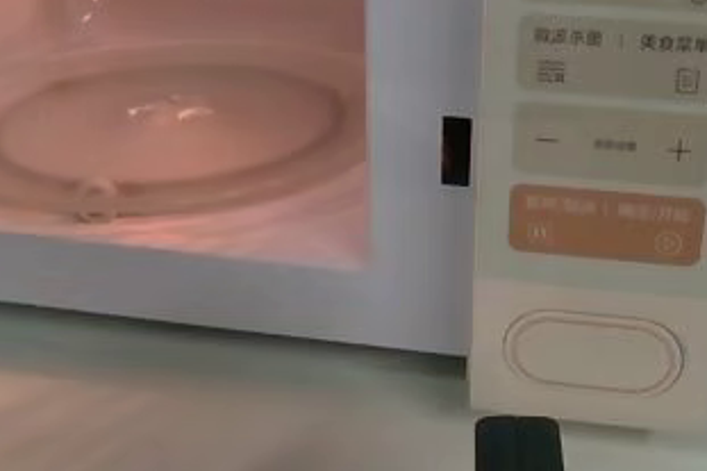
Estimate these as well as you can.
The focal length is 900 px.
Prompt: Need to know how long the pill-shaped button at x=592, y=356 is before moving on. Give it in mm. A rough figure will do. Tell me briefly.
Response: My estimate is 58mm.

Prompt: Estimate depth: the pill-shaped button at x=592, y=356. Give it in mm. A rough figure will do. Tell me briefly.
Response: Roughly 290mm.

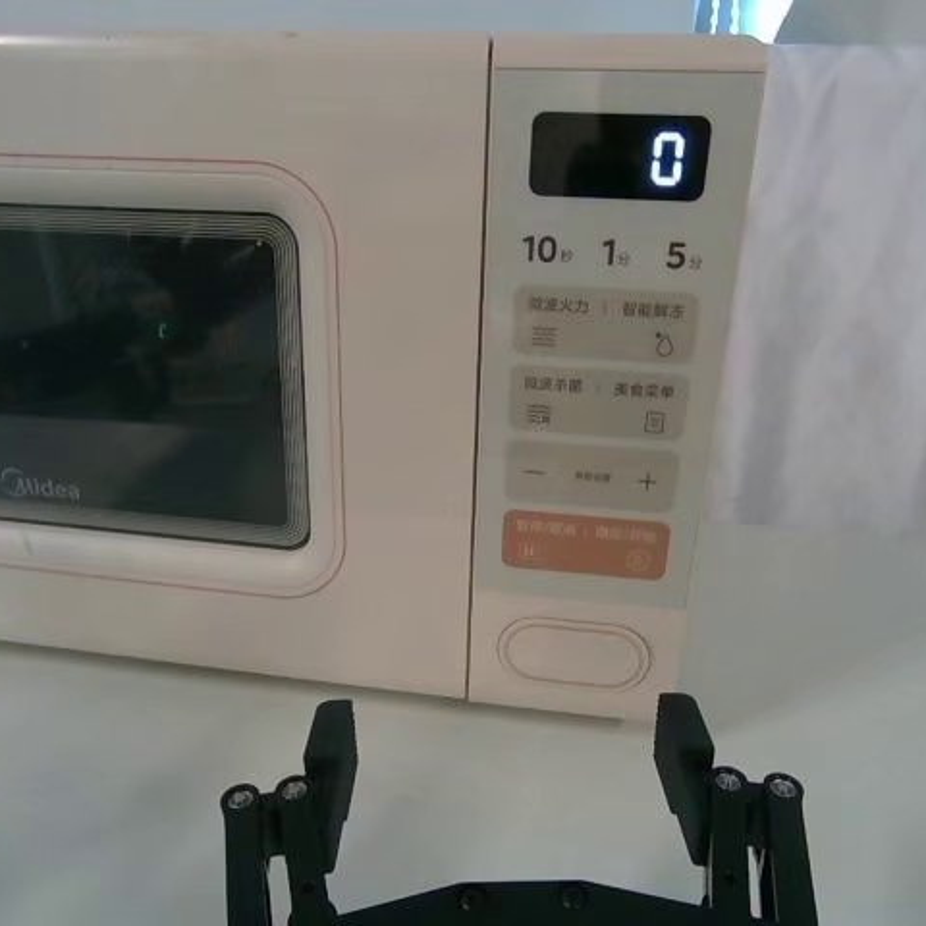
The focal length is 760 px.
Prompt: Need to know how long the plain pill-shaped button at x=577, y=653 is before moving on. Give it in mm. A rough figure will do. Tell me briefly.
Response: My estimate is 58mm.

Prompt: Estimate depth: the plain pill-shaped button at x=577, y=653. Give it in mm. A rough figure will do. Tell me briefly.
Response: Roughly 289mm.

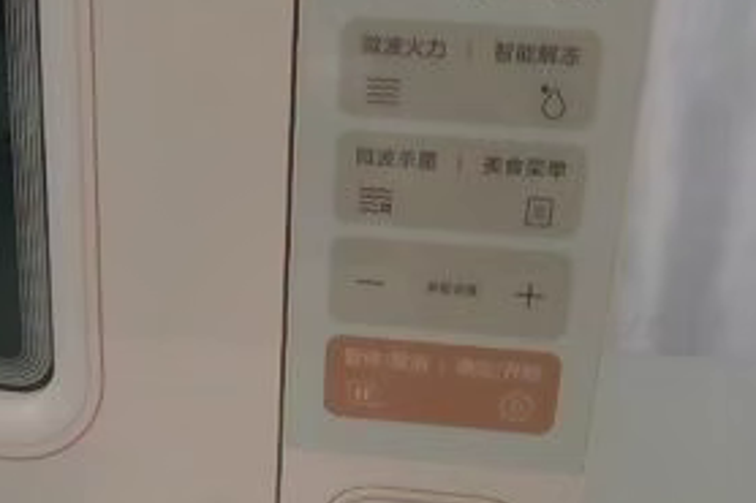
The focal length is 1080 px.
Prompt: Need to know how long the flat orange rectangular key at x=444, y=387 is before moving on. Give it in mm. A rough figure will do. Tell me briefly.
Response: My estimate is 58mm.

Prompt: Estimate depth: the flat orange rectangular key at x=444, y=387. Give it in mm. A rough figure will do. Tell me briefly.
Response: Roughly 273mm.

